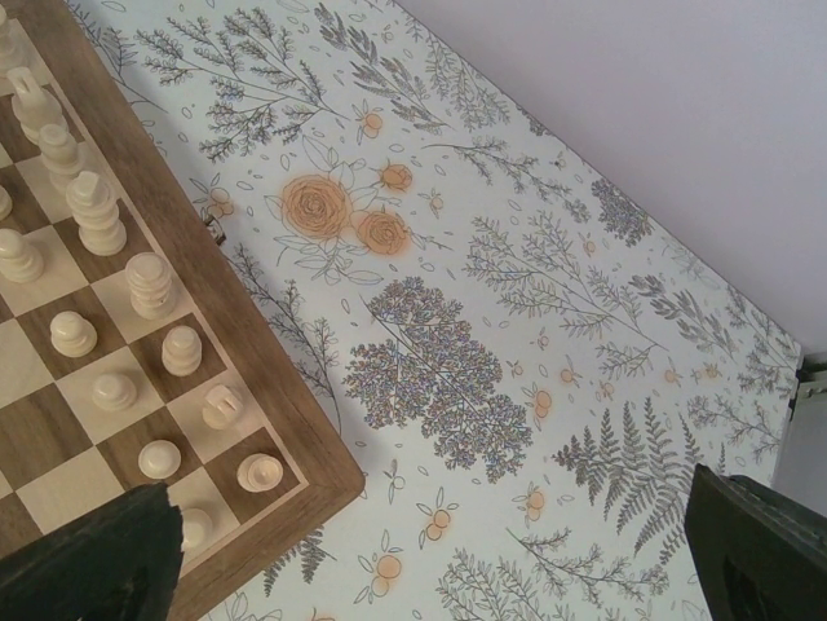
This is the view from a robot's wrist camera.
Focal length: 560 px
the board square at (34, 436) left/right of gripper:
Left.
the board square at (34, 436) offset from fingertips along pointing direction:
99 millimetres.
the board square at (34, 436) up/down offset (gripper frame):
Down by 64 millimetres.
